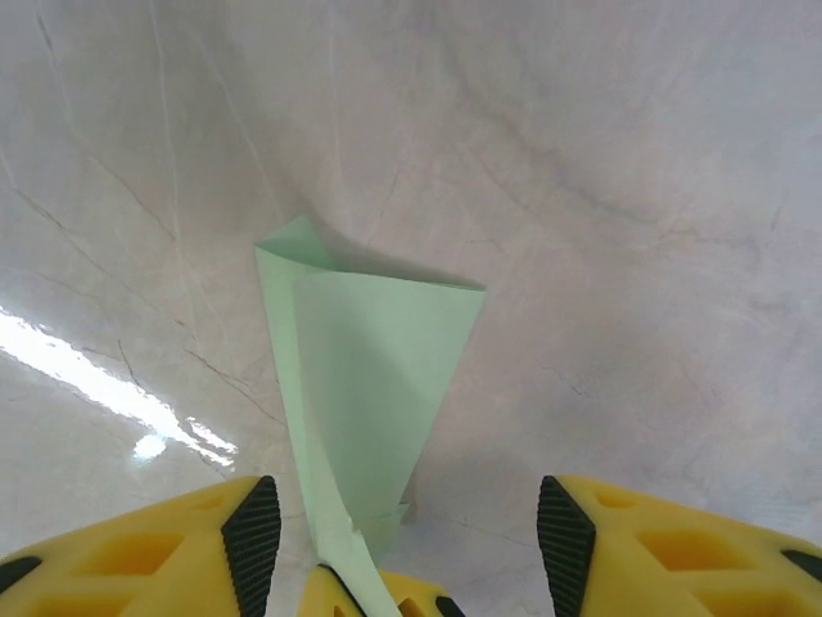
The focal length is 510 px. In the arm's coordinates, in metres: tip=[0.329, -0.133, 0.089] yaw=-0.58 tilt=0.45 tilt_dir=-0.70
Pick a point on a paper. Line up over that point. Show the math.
Paper: at (369, 346)
Going straight down, the gripper lands at: (301, 327)
Gap right in the image ≈ 0.021 m
Gap up in the image ≈ -0.012 m
Image right, in the arm's axes = (cos(yaw), sin(yaw)) = (cos(-0.58), sin(-0.58)) = (0.836, -0.548)
Image up, in the arm's axes = (-sin(yaw), cos(yaw)) = (0.548, 0.836)
Move = gap right × image right + gap up × image up = 0.021 × (0.836, -0.548) + (-0.012) × (0.548, 0.836) = (0.011, -0.022) m
Target = tip + move = (0.329, -0.133) + (0.011, -0.022) = (0.340, -0.155) m
Length of the move = √(0.011² + (-0.022)²) = 0.025 m
Lined up to begin with (within 0.02 m)? 0.025 ≥ 0.02, so no
